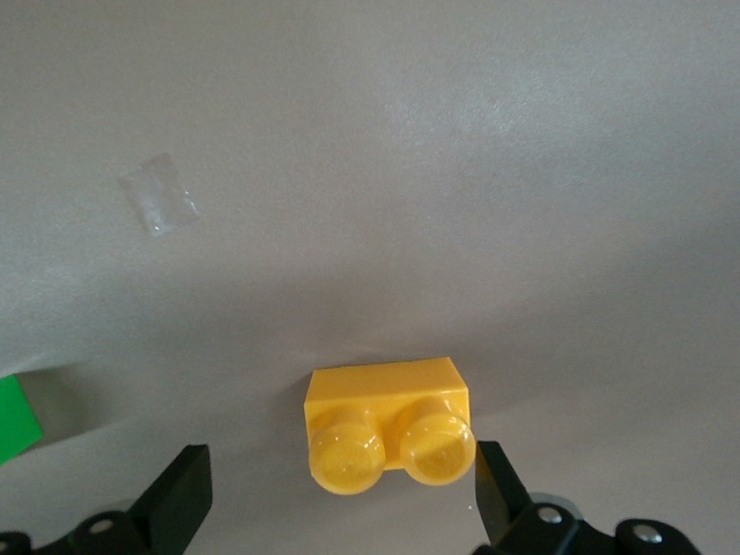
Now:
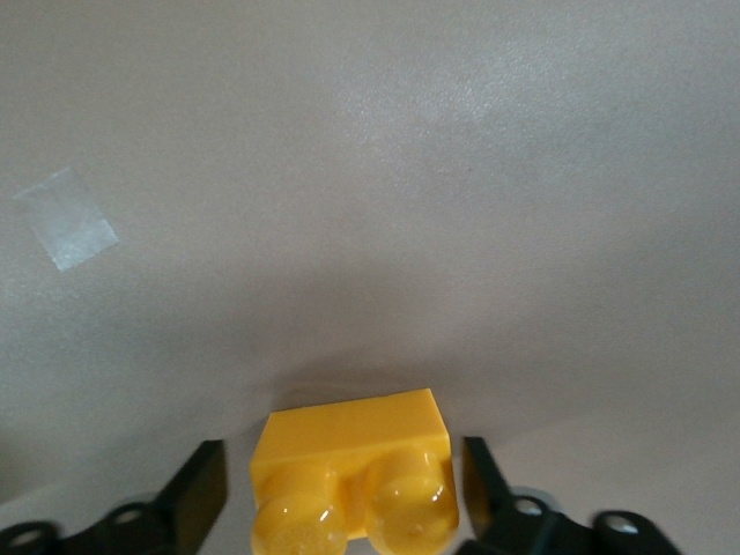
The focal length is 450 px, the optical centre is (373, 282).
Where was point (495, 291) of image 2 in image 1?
[509, 278]
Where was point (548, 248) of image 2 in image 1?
[556, 244]
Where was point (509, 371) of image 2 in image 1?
[517, 347]
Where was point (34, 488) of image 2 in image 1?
[112, 421]
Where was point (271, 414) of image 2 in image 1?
[314, 371]
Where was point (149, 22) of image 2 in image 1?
[239, 38]
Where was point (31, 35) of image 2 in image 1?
[145, 45]
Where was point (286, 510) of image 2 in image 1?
[337, 436]
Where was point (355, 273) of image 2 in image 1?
[393, 255]
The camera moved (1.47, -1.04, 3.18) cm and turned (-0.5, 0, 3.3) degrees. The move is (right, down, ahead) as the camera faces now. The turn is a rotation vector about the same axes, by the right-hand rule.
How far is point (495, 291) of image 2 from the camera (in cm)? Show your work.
Match in image 1: (509, 278)
Lens distortion: small
With the camera's turn undone = (509, 278) rotated by (0.5, 0, -3.3) degrees = (508, 266)
Parallax in y = 266 − 291 = -25 px
Pixels from centre = 266 − 282 = -16 px
Depth = (focal length × move down − pixels from centre × move ahead) / parallax = (450 × (-1.04) − (-16) × 3.18) / (-25) = (-468 − (-50.88)) / (-25) = -417.12 / (-25) = 16.7 cm
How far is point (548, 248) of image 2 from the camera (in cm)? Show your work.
Match in image 1: (556, 244)
Lens distortion: small
With the camera's turn undone = (556, 244) rotated by (0.5, 0, -3.3) degrees = (554, 230)
Parallax in y = 230 − 248 = -18 px
Pixels from centre = 230 − 282 = -52 px
Depth = (focal length × move down − pixels from centre × move ahead) / parallax = (450 × (-1.04) − (-52) × 3.18) / (-18) = (-468 − (-165.36)) / (-18) = -302.64 / (-18) = 16.8 cm
